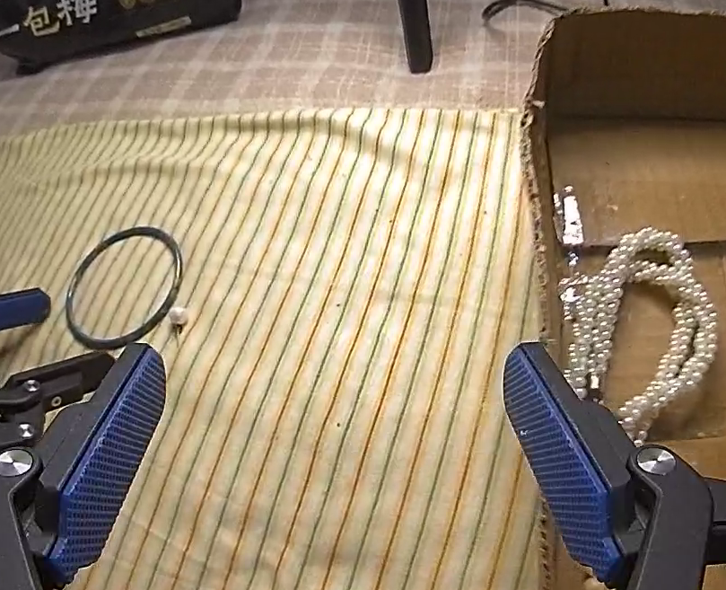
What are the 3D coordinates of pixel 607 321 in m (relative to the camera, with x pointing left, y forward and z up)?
(-0.092, 0.194, -0.012)

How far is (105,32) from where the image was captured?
1.202 ft

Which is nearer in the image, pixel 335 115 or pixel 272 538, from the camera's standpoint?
pixel 272 538

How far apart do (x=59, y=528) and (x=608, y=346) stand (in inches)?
7.26

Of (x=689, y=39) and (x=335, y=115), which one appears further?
(x=335, y=115)

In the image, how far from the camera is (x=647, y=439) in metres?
0.18

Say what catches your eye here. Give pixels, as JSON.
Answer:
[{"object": "cardboard box", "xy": [537, 163]}]

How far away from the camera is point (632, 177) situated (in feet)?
0.75

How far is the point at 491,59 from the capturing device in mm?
296

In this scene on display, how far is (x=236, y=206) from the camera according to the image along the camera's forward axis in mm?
272

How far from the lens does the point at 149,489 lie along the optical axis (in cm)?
20.6

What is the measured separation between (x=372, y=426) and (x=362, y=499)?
0.094ft

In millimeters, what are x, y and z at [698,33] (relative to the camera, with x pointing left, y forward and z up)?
(-159, 200, 113)

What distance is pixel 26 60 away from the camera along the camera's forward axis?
0.39m

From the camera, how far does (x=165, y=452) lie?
21.3 cm

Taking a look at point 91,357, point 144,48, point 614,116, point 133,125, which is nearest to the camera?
point 91,357

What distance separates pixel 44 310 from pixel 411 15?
267mm
